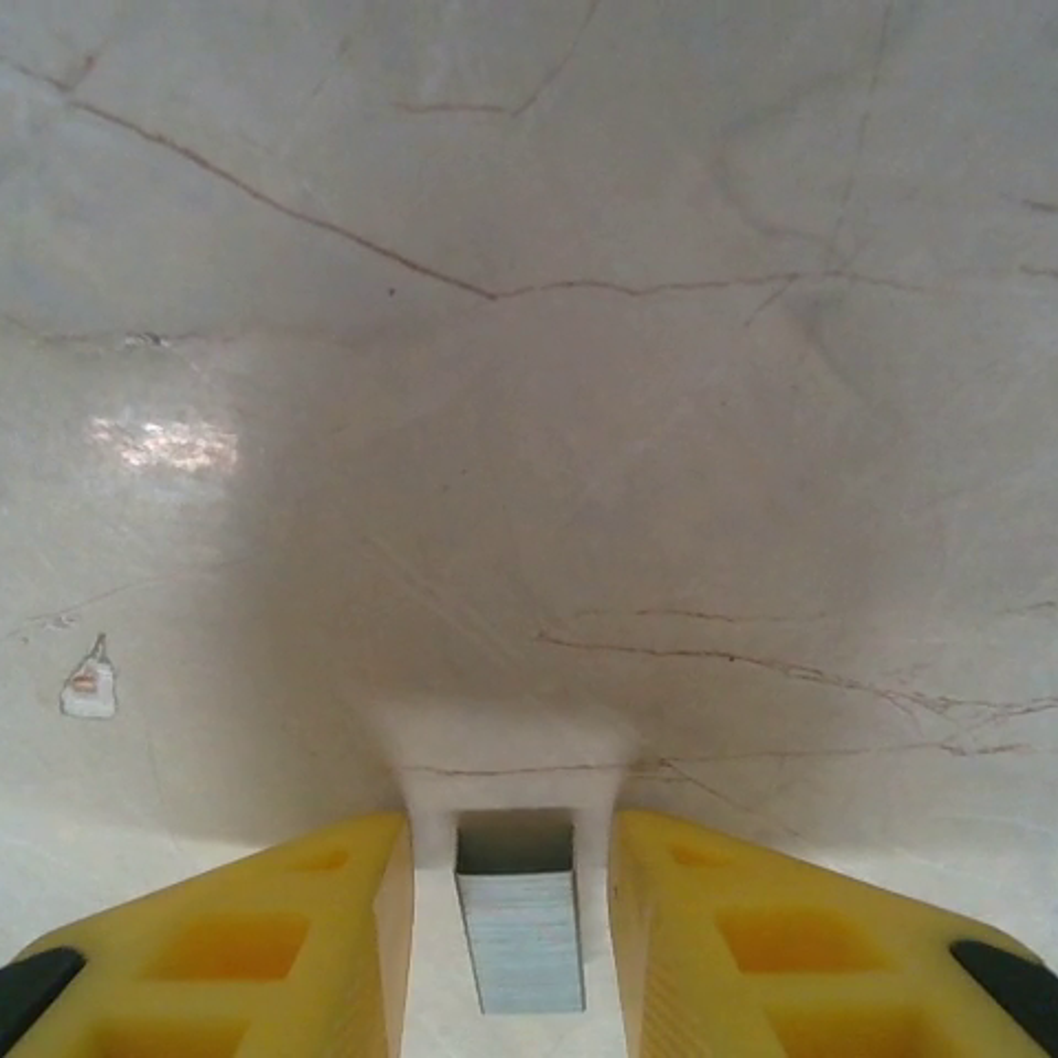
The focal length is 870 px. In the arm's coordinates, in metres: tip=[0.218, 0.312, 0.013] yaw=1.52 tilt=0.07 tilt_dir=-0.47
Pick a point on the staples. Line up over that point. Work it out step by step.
Staples: pixel (521, 937)
Where the gripper would land: (506, 858)
Error right in the image ≈ 0.002 m
Error up in the image ≈ -0.012 m
Image right, in the arm's axes = (cos(yaw), sin(yaw)) = (cos(1.52), sin(1.52)) = (0.051, 0.999)
Image up, in the arm's axes = (-sin(yaw), cos(yaw)) = (-0.999, 0.051)
Move = error right × image right + error up × image up = 0.002 × (0.051, 0.999) + (-0.012) × (-0.999, 0.051) = (0.012, 0.001) m
New position = tip + move = (0.218, 0.312) + (0.012, 0.001) = (0.230, 0.313) m
Length of the move = √(0.012² + 0.001²) = 0.012 m
Lined up before the move (within 0.02 m)? 0.012 < 0.02, so yes
